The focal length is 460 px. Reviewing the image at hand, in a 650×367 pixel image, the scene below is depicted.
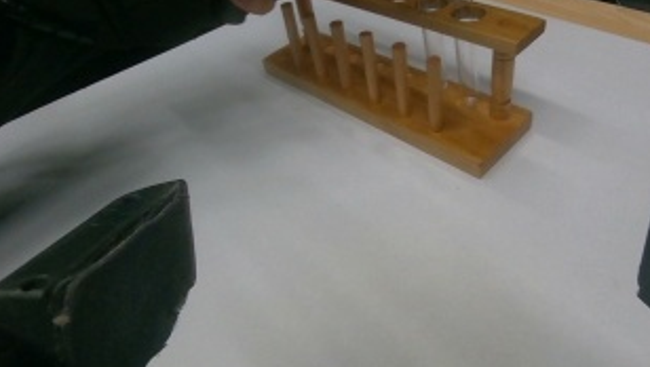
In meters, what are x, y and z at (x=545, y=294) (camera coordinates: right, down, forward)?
(0.117, 0.059, 0.234)

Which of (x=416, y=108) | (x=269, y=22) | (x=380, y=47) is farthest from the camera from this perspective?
(x=269, y=22)

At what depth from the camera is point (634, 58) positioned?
361 mm

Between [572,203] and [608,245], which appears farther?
[572,203]

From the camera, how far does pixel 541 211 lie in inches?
10.69

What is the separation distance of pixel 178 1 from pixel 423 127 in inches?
7.31

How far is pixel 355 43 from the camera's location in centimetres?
45.2

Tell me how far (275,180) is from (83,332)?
0.904 ft

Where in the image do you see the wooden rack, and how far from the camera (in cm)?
(397, 79), 31.6 cm

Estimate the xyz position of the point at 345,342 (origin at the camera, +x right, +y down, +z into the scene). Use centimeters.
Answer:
(1.1, 8.2, 23.8)

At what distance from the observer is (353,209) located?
302 mm

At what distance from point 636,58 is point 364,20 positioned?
0.26m

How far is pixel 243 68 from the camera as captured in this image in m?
0.46

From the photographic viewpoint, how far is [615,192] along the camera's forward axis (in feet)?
0.88

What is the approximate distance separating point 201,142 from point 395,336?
23.2 centimetres

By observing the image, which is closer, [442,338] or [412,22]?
[442,338]

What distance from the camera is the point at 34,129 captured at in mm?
446

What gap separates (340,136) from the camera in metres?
0.36
